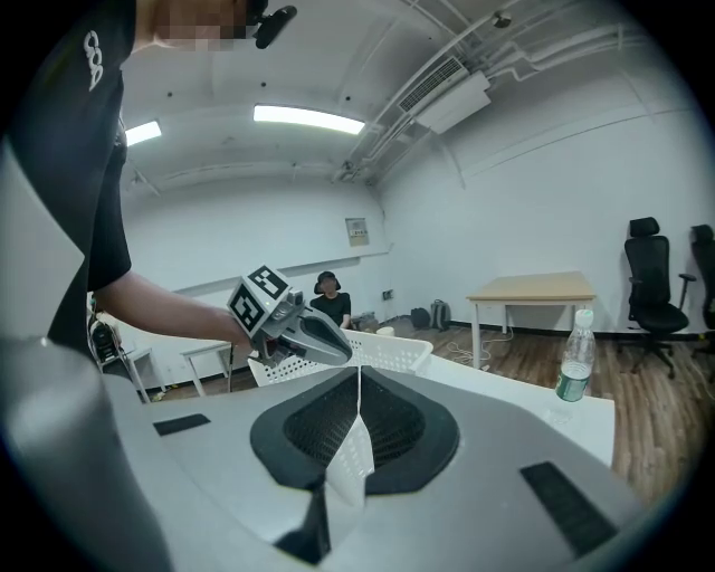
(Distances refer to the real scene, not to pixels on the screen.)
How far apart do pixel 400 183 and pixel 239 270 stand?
3.136 metres

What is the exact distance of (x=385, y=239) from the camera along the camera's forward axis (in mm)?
3495

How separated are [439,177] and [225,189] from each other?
134.39 inches

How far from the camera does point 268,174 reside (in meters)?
2.428

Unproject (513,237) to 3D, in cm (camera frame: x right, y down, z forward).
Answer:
(185.1, -57.7, 157.3)

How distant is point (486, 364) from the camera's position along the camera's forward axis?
1.378m

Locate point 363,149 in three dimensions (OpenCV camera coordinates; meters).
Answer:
(0.085, -2.377, 2.485)

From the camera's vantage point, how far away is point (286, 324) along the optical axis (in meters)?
0.228

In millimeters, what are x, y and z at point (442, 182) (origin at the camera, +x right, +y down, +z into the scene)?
(1268, -1551, 2172)

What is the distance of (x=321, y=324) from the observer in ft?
0.896

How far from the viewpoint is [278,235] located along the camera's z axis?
8.326 ft

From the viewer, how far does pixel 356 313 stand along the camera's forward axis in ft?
10.410

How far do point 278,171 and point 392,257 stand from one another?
2.707 meters

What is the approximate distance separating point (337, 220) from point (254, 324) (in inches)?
121.81

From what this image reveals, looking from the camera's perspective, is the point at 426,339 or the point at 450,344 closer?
the point at 450,344

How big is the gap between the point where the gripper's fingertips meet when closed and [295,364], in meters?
0.409

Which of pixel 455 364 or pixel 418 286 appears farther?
pixel 418 286

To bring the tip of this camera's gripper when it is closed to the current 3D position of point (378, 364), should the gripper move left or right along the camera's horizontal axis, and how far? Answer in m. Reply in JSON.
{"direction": "right", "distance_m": 0.054}

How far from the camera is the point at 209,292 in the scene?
205.2cm

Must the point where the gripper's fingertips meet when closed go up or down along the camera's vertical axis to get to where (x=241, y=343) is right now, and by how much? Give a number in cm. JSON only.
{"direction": "down", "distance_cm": 3.9}

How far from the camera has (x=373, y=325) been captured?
3063 millimetres

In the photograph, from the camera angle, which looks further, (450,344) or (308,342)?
(450,344)

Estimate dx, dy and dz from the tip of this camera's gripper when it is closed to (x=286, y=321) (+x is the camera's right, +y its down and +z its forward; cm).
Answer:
(-9.8, -0.1, 12.6)

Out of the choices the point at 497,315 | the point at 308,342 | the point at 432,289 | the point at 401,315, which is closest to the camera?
the point at 308,342

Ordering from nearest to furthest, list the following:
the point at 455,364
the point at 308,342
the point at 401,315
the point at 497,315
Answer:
the point at 308,342 < the point at 455,364 < the point at 497,315 < the point at 401,315

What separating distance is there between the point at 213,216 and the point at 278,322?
119.63 inches

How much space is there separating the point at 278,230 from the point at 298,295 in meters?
2.734
